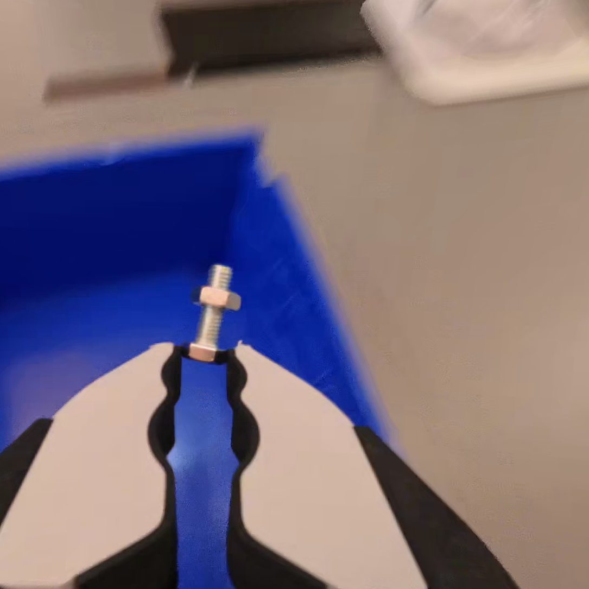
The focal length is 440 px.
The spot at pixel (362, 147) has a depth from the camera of 441 millimetres.
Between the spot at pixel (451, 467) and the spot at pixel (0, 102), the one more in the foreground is the spot at pixel (451, 467).
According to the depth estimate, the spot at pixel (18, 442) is 74 millimetres from the camera.
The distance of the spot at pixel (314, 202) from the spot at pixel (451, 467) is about 229 millimetres.
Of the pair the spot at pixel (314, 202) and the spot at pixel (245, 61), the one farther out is the spot at pixel (245, 61).
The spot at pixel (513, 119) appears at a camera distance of 505 millimetres.
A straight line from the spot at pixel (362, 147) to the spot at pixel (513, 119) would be 159 millimetres long.
